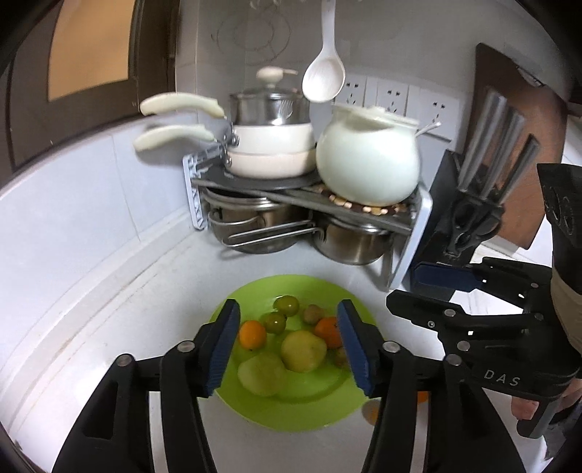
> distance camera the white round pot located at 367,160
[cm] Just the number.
24.1
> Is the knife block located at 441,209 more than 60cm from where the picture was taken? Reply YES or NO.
NO.
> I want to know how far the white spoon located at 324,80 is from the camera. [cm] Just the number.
28.2
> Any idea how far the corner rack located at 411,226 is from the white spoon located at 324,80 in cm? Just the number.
26.1
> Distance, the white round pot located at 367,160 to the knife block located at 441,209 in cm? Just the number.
13.4
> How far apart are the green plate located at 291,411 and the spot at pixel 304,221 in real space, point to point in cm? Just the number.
28.5
